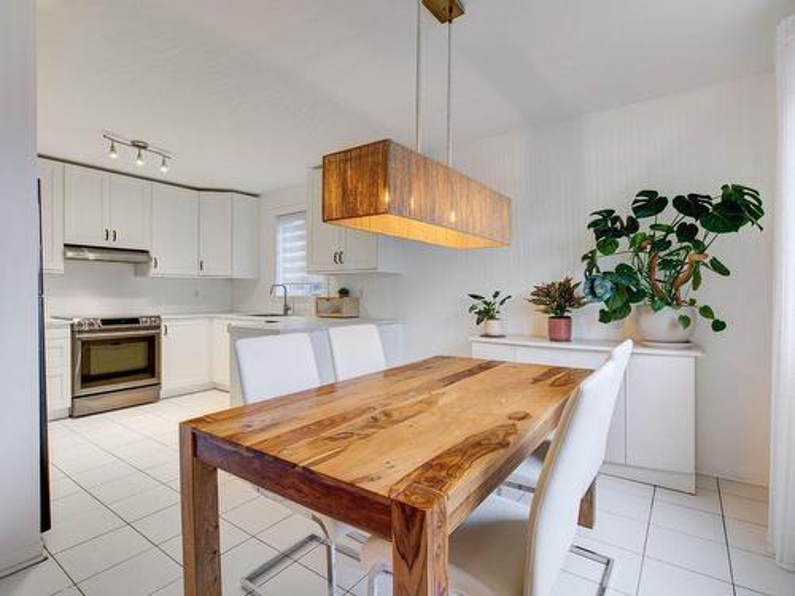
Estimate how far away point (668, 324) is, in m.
2.428
